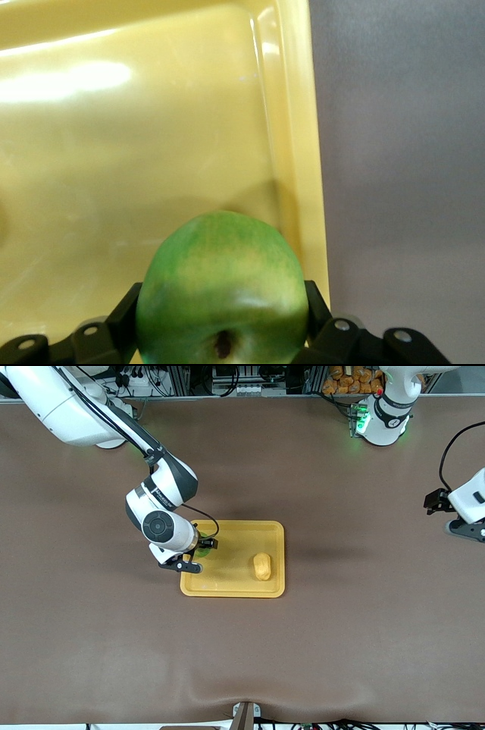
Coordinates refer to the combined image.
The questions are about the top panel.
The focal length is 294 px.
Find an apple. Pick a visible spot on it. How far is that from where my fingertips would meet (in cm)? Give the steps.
Where the fingertips would meet: pixel (225, 290), depth ≈ 16.4 cm
Apple: pixel (222, 296), depth ≈ 10.7 cm
Forward = object depth − fingertip depth = 10.7 − 16.4 = -5.7 cm
Right of the fingertips ≈ 0.3 cm
Down from the fingertips ≈ -1.8 cm
Straight-line distance = √(forward² + right² + down²) = √((-5.7)² + 0.3² + (-1.8)²) = 6.0 cm
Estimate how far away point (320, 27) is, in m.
0.153
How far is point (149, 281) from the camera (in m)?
0.116
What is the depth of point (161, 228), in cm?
20.0
